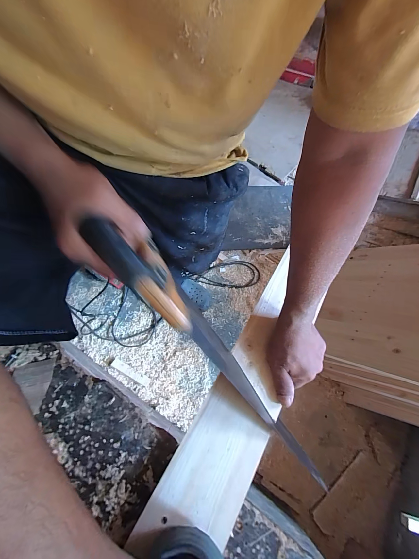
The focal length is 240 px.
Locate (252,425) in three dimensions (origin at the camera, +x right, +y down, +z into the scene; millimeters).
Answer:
(58, 198, 324)

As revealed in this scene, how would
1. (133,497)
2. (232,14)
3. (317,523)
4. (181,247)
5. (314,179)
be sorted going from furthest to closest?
1. (317,523)
2. (181,247)
3. (133,497)
4. (314,179)
5. (232,14)

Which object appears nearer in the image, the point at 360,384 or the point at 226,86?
the point at 226,86

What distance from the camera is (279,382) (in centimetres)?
33.6

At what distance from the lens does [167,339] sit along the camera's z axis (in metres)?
1.110

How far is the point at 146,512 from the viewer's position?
0.274 metres

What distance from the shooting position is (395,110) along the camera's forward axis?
0.187 m

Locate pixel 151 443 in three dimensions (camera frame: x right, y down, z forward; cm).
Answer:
(-7.7, 22.0, 31.8)

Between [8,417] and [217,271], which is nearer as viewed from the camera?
[8,417]

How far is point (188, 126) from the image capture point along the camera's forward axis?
0.240 m

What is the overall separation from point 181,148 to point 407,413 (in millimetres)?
1093

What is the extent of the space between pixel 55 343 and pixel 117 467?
0.193m

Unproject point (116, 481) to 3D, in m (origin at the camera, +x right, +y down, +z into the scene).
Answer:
(-0.116, 0.252, 0.297)

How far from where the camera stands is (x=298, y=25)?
0.164 metres

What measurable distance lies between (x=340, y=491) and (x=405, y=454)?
0.911ft

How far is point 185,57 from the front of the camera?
17.2 centimetres

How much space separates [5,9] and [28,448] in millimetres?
312

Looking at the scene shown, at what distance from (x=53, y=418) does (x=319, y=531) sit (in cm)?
100.4

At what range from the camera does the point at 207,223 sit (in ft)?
1.682

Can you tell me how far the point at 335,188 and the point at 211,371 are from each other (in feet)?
3.163

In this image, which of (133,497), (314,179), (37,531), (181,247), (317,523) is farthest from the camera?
(317,523)

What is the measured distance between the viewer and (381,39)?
0.502 ft

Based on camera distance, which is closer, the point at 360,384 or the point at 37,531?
the point at 37,531
